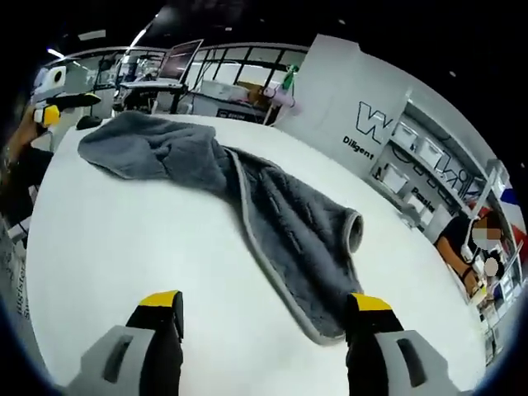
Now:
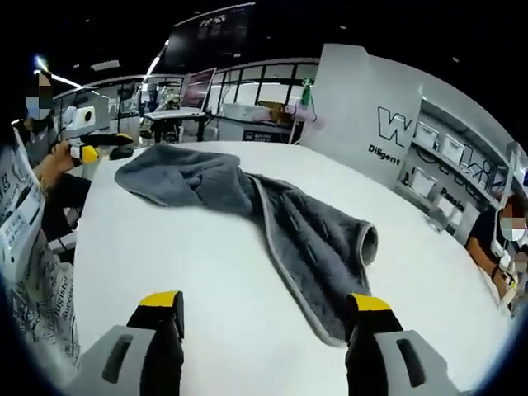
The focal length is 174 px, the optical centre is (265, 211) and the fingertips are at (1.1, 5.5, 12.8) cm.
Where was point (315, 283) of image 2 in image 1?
[300, 274]
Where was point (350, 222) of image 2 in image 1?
[335, 208]
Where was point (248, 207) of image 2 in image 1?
[222, 183]
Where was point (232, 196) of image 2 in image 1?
[204, 170]
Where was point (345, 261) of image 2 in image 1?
[330, 250]
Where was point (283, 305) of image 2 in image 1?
[264, 298]
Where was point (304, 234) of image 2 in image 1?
[285, 218]
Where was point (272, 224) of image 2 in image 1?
[250, 205]
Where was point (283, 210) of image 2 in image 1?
[262, 190]
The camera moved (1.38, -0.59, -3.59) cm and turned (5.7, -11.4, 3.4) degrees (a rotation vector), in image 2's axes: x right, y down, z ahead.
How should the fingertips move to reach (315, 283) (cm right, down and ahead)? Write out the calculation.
In image 1: (300, 274)
Lens distortion: too large to triangulate
Estimated depth: about 19.2 cm
Right of the camera: about 6.1 cm
Down from the camera: about 8.7 cm
From the fingertips = (right, down, depth) - fingertips = (6.1, 8.7, 19.2) - (1.1, 5.5, 12.8) = (5.0, 3.2, 6.4) cm
Between the fingers? no
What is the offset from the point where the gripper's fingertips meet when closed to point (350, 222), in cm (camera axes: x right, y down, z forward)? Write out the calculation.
In image 1: (335, 208)
Lens distortion: too large to triangulate
Estimated depth: about 25.1 cm
Right of the camera: about 13.4 cm
Down from the camera: about 1.7 cm
From the fingertips = (right, down, depth) - fingertips = (13.4, 1.7, 25.1) - (1.1, 5.5, 12.8) = (12.3, -3.8, 12.3) cm
Between the fingers? no
